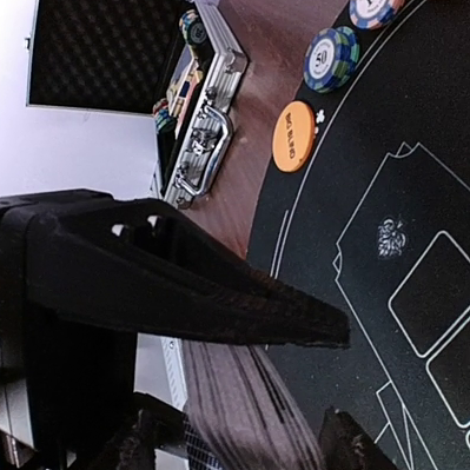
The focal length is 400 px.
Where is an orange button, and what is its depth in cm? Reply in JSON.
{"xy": [293, 128], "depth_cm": 26.1}
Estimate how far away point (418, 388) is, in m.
0.146
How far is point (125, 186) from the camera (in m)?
0.719
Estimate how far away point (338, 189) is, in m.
0.217
